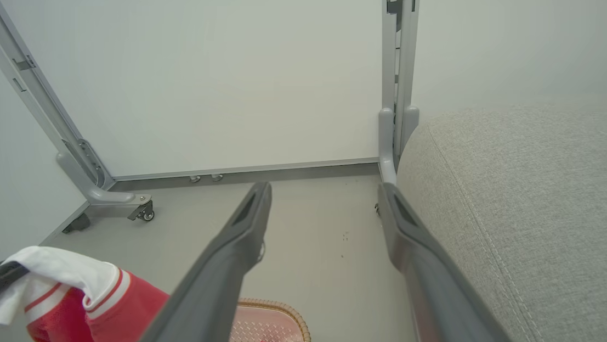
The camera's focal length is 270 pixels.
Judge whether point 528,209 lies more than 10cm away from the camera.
Yes
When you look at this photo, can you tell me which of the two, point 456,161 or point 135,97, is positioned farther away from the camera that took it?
Point 135,97 is farther.
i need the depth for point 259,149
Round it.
I'd estimate 84cm.
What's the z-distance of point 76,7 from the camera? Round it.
65cm or so.
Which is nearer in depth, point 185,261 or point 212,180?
The nearer one is point 185,261.
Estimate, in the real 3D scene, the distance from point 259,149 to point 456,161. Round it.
Around 61cm, point to point.
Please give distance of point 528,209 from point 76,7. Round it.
98cm or so.
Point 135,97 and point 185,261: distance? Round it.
approx 49cm
